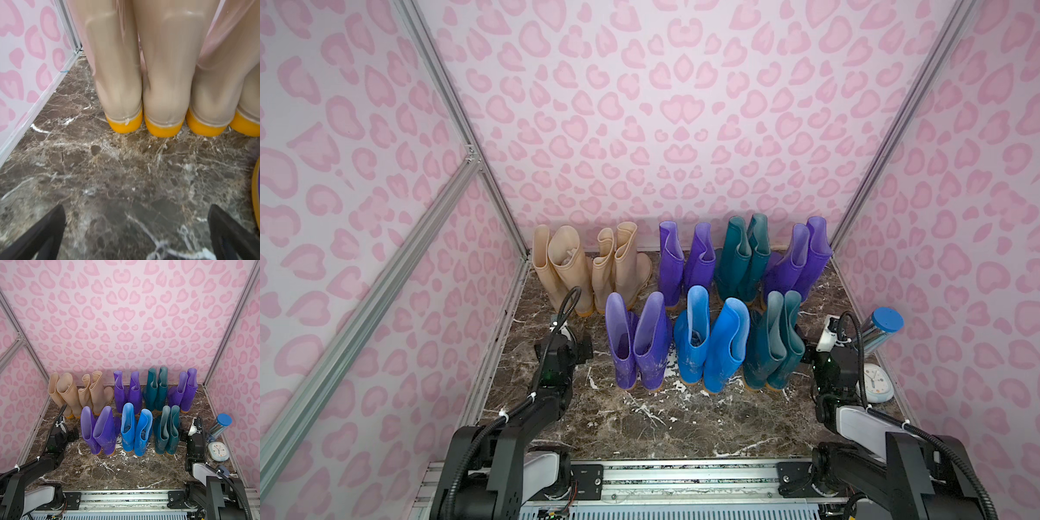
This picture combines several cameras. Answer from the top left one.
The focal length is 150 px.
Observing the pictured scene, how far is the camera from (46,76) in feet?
1.274

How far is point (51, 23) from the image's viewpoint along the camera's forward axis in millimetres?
384

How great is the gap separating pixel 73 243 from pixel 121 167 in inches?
3.56

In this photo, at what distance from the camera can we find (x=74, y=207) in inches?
6.93

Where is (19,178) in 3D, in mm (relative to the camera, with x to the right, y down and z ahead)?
(-151, 63, 205)

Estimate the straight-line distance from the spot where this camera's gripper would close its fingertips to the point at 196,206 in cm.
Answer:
10.4

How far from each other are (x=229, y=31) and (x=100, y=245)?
22.5 centimetres

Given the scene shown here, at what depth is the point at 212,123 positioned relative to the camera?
18.4 cm

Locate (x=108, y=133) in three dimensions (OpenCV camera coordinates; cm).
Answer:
(-3.3, 0.5, 23.4)

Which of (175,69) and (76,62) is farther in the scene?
(76,62)

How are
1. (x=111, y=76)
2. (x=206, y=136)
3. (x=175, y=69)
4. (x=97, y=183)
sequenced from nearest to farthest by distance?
(x=175, y=69) < (x=111, y=76) < (x=97, y=183) < (x=206, y=136)

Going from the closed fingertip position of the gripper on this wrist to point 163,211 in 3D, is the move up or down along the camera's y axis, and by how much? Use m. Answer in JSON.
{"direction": "down", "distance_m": 0.036}

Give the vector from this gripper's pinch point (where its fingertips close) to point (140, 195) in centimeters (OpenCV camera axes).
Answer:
(0.9, 2.4, 8.1)

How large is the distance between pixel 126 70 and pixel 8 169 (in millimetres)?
213

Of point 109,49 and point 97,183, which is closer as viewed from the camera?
point 109,49

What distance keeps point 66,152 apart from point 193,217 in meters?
0.186

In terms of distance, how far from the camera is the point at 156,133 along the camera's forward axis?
8.38 inches

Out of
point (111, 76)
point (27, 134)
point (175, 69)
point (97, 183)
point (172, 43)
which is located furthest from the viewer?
point (27, 134)

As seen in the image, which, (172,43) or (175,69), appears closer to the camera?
(172,43)

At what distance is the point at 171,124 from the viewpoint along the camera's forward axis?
0.631ft

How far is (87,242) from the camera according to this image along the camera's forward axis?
0.155 meters

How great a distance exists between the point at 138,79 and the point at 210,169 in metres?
0.141

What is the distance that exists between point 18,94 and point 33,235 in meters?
0.338

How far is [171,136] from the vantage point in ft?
0.713

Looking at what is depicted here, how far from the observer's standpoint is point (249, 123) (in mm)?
187

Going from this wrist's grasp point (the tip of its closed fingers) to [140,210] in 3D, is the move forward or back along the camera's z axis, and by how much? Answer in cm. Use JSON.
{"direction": "forward", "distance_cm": 7.2}

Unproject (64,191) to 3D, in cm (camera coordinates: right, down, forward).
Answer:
(-8.4, 7.3, 18.9)
